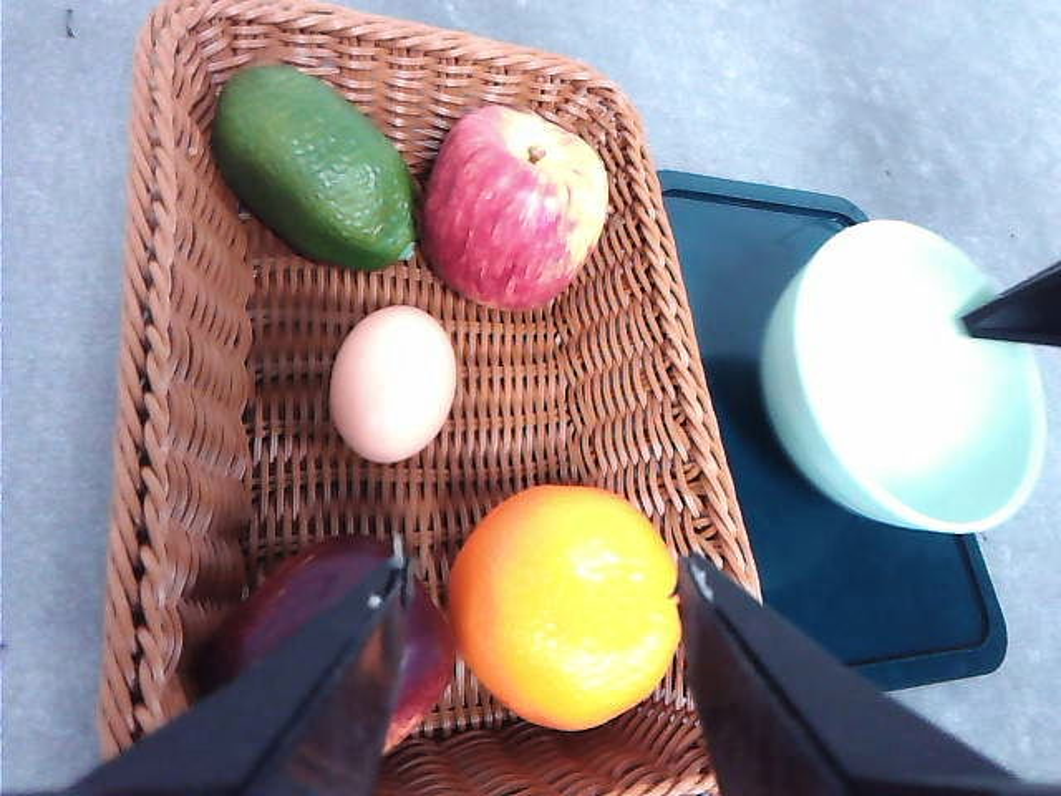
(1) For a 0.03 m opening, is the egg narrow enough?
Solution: No
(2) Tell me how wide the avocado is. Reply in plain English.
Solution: Maybe 0.055 m.
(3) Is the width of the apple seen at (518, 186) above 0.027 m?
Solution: Yes
